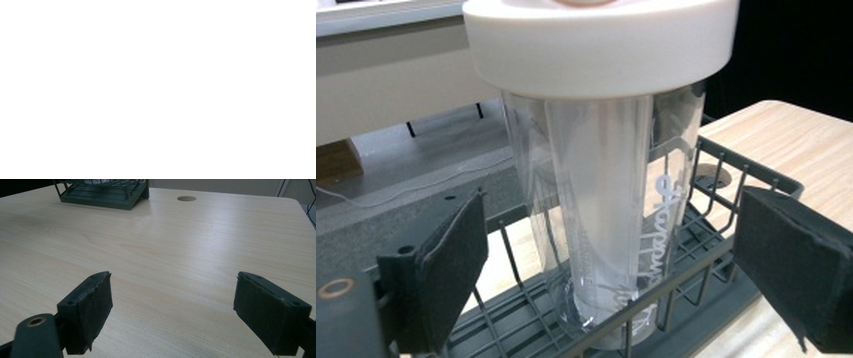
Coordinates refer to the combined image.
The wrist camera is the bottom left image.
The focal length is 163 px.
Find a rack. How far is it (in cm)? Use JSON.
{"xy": [108, 195], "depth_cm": 39.7}
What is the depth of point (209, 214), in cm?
33.5
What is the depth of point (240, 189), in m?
1.405
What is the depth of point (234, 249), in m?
0.232
